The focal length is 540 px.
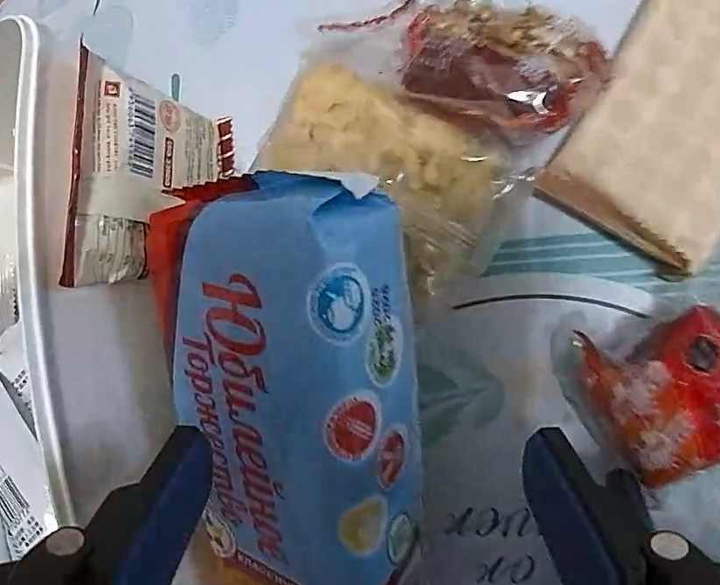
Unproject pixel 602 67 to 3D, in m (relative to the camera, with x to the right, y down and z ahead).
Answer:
(0.068, -0.063, 0.130)

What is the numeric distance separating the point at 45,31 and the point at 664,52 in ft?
0.600

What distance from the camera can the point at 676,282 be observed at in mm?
144

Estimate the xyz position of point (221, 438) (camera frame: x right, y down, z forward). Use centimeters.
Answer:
(-3.6, 3.8, 13.4)

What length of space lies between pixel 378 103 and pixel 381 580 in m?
0.132

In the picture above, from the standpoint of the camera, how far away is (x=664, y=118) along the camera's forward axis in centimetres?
13.1

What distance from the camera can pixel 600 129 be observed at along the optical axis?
139 millimetres

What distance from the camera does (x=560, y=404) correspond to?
6.21 inches

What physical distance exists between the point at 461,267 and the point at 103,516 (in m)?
0.110

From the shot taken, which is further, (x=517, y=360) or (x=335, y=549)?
(x=517, y=360)

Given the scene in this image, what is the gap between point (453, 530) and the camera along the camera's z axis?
0.557ft

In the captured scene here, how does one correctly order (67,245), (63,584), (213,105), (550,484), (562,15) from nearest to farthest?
(63,584)
(550,484)
(67,245)
(562,15)
(213,105)

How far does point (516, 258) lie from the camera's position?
0.162m

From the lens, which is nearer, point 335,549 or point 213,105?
point 335,549

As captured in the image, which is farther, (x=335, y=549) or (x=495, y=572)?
(x=495, y=572)

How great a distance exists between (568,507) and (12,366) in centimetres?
21.1

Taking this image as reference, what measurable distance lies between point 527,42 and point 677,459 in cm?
11.8

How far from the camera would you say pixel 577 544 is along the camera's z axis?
3.22 inches

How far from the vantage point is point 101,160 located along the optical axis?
0.133 meters

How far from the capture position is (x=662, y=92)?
0.131m

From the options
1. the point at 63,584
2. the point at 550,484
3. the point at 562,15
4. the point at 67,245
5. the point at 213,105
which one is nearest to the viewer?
the point at 63,584

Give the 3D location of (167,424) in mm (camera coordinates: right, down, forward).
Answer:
(-63, 43, 164)

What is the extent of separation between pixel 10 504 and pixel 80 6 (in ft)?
0.812
